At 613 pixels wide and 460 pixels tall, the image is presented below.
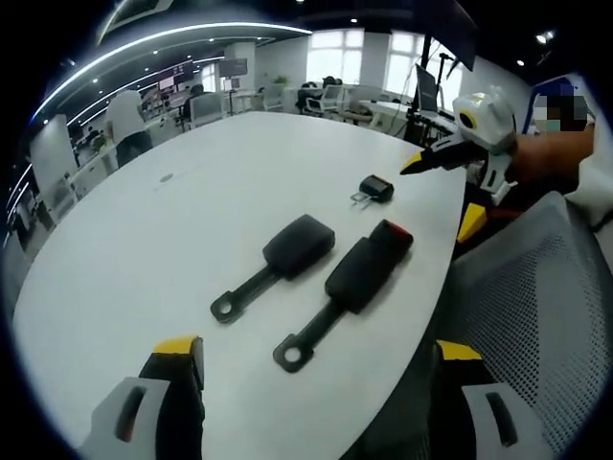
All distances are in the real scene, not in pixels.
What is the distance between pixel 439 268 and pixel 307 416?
0.230 metres

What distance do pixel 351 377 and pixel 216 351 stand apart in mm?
121

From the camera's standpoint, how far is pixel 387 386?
138 mm

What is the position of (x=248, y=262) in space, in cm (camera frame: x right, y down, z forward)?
(-7.5, 2.2, 22.5)

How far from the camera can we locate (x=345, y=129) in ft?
2.005

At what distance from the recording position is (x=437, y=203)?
33.7cm

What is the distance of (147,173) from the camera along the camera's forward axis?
0.376 meters

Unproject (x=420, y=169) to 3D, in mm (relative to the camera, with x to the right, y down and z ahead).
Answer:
(150, -104, 245)

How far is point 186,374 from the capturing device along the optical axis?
5.8 cm

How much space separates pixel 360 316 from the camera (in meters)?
0.187

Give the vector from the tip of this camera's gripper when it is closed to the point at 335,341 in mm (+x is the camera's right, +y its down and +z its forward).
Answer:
(16, 31, 53)

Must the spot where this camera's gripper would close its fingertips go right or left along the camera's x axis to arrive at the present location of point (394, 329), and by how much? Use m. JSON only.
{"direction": "right", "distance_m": 0.076}

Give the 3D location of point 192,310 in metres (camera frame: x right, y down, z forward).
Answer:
(-0.125, 0.070, 0.173)

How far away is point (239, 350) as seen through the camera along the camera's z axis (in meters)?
0.154

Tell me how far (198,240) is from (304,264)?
14.8cm

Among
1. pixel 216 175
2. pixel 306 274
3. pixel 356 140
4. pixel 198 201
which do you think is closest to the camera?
pixel 306 274

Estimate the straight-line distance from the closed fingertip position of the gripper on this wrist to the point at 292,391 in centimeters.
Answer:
6.9

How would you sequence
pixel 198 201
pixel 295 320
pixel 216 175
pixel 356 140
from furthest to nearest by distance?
pixel 356 140, pixel 216 175, pixel 198 201, pixel 295 320

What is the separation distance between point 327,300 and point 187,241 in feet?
0.648

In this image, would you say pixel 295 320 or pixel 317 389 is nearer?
pixel 317 389

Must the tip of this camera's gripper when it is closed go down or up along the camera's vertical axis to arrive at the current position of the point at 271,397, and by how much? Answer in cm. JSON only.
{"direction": "down", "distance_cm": 6.7}

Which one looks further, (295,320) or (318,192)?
(318,192)

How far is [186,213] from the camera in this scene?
27.5 centimetres

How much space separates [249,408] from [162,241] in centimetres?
24.0

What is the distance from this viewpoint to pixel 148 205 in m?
0.288

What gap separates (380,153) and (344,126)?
0.820ft

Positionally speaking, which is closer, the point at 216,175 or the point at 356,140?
the point at 216,175
